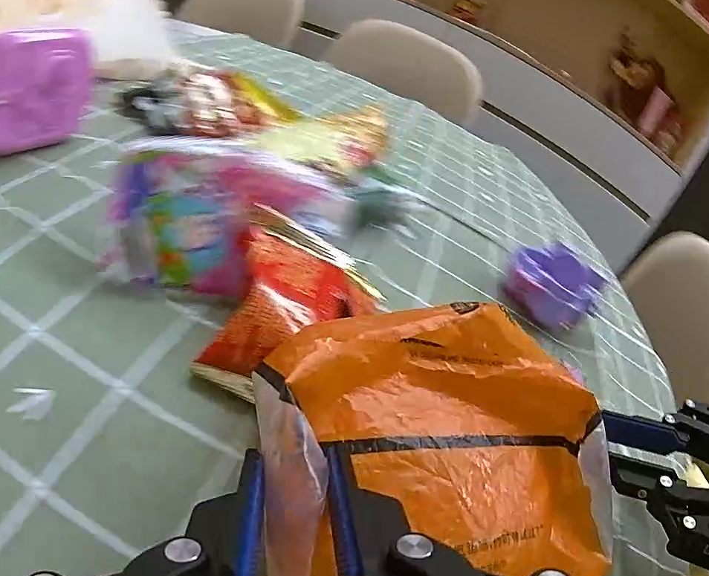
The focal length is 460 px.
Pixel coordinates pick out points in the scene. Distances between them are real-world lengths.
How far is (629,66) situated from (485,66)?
57.1 centimetres

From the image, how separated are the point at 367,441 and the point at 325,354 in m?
0.028

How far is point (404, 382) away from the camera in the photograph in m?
0.146

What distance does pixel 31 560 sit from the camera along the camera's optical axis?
8.9cm

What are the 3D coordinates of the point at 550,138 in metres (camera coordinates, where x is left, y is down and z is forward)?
(-0.600, -0.465, 1.249)

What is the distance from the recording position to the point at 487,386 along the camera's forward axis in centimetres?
15.4

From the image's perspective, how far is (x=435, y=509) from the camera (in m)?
0.122

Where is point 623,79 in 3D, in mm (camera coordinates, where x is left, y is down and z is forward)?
(-945, -750, 1264)

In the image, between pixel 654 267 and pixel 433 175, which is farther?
pixel 654 267

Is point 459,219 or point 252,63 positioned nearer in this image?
point 459,219

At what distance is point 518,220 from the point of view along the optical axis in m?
0.476

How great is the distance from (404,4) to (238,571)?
4.776 feet

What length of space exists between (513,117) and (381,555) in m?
1.401

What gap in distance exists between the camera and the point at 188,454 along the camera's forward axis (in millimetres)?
141

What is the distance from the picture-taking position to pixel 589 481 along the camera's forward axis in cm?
15.2

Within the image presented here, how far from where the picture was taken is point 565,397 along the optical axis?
161mm

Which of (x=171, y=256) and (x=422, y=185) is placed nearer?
(x=171, y=256)
